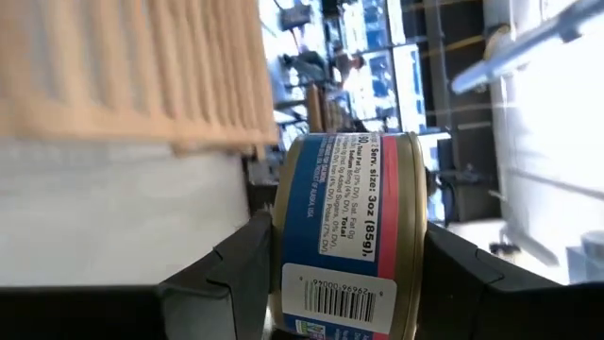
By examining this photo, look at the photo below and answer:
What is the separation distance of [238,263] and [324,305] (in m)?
0.04

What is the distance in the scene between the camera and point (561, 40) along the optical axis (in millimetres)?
2274

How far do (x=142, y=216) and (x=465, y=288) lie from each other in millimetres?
419

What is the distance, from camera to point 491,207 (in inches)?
162.61

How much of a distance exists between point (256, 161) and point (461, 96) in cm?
407.9

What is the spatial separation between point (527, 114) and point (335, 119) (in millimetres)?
2648

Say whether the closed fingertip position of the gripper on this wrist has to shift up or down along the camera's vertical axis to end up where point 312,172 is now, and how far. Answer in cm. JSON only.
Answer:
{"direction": "up", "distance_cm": 1.9}

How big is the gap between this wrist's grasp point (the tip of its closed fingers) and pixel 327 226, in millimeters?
21

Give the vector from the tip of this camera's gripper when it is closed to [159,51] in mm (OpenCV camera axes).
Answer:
(-138, -126, 158)

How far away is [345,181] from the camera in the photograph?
0.09 metres

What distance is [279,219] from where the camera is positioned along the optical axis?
94 millimetres

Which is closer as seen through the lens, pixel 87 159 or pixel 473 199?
pixel 87 159

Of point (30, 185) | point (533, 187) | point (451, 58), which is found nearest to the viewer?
point (30, 185)

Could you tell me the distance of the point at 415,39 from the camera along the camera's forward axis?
4.06 meters

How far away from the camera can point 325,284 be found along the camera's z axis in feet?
0.29

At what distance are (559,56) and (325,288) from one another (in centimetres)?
392.8

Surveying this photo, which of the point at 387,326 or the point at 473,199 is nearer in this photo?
the point at 387,326

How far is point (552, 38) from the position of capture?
7.661 ft

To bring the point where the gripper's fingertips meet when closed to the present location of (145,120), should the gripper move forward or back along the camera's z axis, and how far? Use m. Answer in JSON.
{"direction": "forward", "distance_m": 0.128}

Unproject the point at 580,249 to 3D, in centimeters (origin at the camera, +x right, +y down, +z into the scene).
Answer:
(248.3, 69.1, 271.9)

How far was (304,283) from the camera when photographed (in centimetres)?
9.1

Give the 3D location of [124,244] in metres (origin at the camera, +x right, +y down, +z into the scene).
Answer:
(-0.217, 0.086, 0.365)

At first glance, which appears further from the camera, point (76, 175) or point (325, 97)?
point (325, 97)

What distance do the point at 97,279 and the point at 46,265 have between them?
5.8 cm

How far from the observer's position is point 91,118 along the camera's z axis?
188 millimetres

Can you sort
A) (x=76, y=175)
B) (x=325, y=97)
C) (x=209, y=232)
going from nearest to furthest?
(x=76, y=175), (x=209, y=232), (x=325, y=97)

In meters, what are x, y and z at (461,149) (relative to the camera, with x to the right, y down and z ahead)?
(2.092, -0.311, 4.073)
